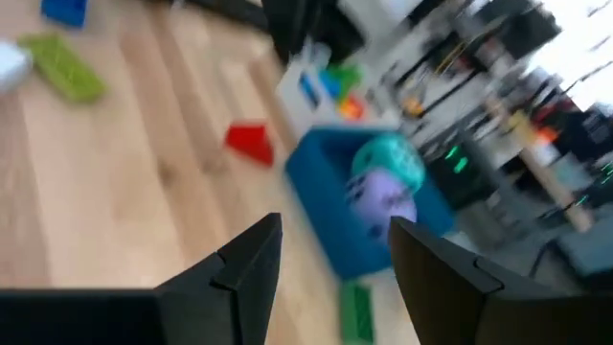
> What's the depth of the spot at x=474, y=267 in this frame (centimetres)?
It's about 7 centimetres away.
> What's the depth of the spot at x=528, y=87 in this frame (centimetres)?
It's about 291 centimetres away.
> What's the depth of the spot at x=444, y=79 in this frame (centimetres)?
It's about 331 centimetres away.
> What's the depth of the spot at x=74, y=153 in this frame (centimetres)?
It's about 25 centimetres away.
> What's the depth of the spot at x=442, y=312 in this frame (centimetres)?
It's about 7 centimetres away.
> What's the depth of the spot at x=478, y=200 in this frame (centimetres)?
It's about 277 centimetres away.
